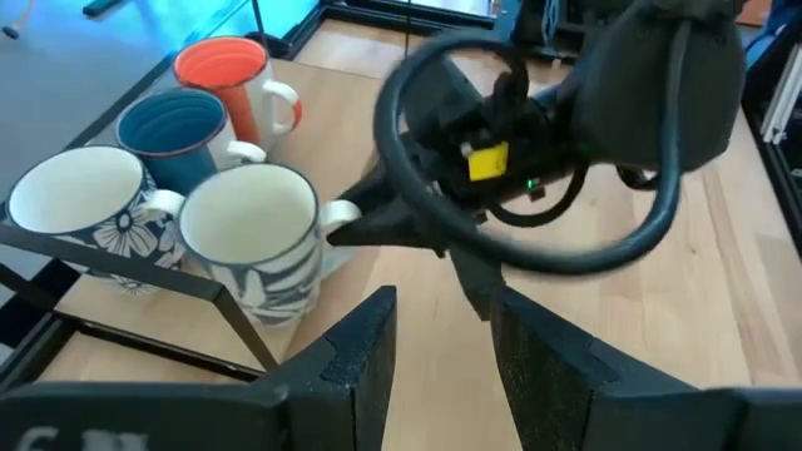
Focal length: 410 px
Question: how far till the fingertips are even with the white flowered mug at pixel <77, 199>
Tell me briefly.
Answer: Approx. 0.186 m.

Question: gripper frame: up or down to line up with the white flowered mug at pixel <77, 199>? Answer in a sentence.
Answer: Shift down.

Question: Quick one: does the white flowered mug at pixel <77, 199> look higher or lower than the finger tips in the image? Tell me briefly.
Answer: In the image, the white flowered mug at pixel <77, 199> appears higher than the finger tips.

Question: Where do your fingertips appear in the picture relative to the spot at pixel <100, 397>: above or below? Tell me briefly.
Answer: In the picture, the fingertips are above the spot at pixel <100, 397>.

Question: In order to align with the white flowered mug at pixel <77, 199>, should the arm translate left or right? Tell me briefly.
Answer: Left for the white flowered mug at pixel <77, 199>.

